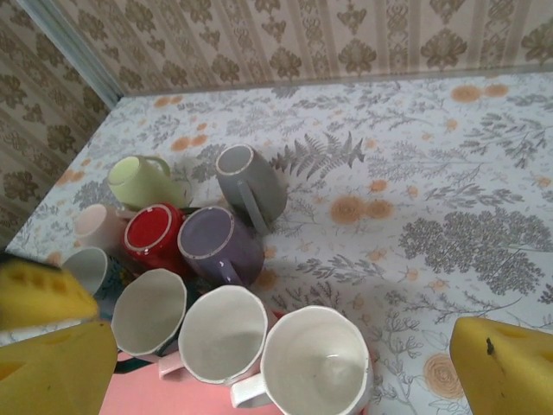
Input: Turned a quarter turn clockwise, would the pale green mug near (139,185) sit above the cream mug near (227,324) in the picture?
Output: Yes
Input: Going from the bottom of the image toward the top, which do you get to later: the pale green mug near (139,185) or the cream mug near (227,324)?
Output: The pale green mug
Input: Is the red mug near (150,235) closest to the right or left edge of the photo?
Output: Left
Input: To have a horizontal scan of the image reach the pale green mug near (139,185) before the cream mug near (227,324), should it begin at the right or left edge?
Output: Left
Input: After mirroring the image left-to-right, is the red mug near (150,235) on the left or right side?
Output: Right
